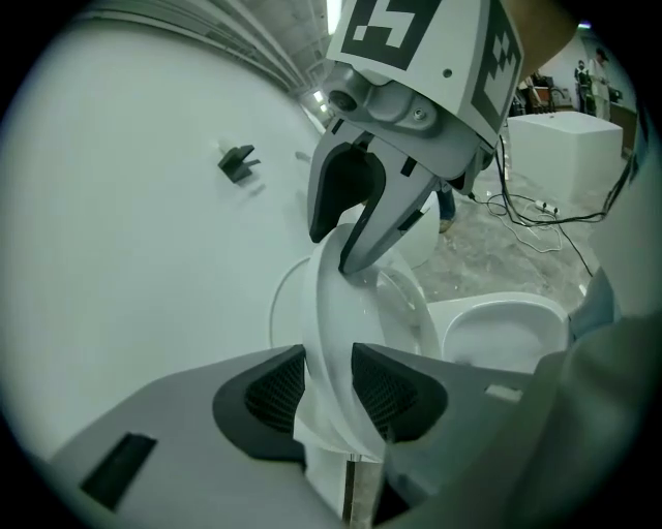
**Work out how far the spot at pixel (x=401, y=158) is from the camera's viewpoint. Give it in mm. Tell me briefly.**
From the lens, the spot at pixel (x=401, y=158) is about 74 mm away.

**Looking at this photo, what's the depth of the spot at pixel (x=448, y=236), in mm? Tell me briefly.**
The spot at pixel (x=448, y=236) lies at roughly 991 mm from the camera.

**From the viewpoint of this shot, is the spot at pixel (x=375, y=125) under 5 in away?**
Yep.

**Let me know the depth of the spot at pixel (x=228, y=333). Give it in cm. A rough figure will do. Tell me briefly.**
Measured from the camera, the spot at pixel (x=228, y=333) is 33 cm away.

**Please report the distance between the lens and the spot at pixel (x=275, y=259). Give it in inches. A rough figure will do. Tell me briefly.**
From where the picture was taken, the spot at pixel (x=275, y=259) is about 23 in away.

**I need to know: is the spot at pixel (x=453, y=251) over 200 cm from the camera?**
Nope.

